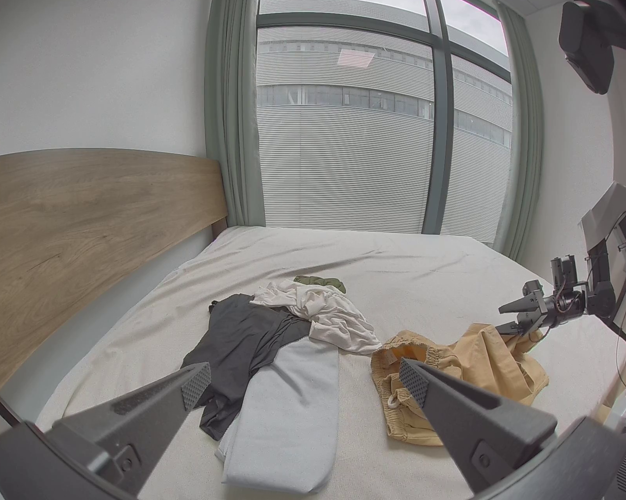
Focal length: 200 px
The estimated depth of the spot at pixel (x=448, y=138) from the camera is 1.265m.
The camera sees the spot at pixel (x=117, y=226) at a depth of 0.447m.
In this image, the depth of the spot at pixel (x=238, y=204) is roughly 1.342m.
The photo places the spot at pixel (x=421, y=355) at a depth of 0.306m.
The photo places the spot at pixel (x=214, y=184) at a depth of 1.166m.
The distance from the camera to the spot at pixel (x=260, y=266) is 0.795m.
The spot at pixel (x=380, y=255) lies at roughly 0.969m from the camera.
